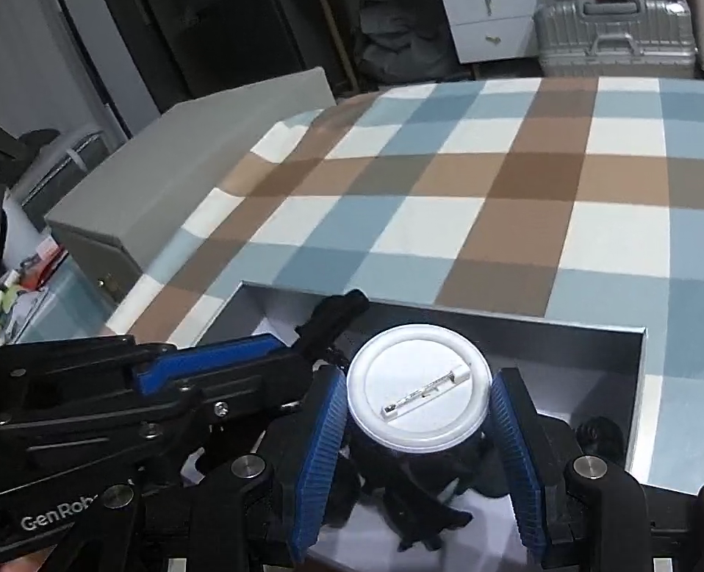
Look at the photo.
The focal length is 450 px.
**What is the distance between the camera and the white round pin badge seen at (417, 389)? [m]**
0.123

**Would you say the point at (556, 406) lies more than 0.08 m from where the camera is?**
Yes.

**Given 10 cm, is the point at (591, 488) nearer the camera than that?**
Yes.

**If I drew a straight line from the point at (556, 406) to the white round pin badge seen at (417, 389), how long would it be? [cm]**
8.4

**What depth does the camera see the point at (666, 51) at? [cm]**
89.1

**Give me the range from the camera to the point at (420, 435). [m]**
0.113

